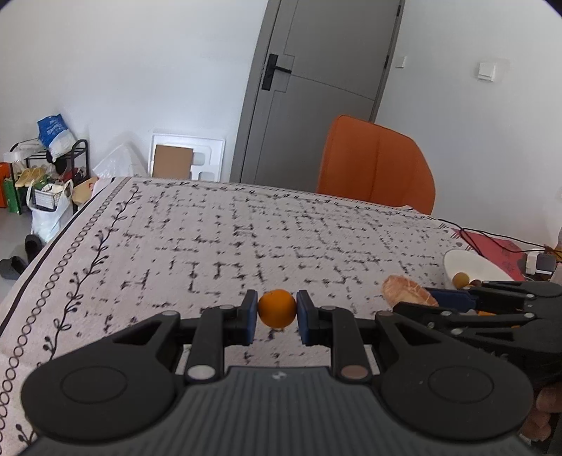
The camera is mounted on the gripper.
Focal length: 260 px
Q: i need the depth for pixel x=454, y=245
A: approximately 44 cm
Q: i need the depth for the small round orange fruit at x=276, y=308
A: approximately 13 cm
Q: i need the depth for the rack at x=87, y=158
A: approximately 133 cm
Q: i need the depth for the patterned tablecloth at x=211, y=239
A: approximately 29 cm
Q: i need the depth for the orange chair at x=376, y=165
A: approximately 78 cm
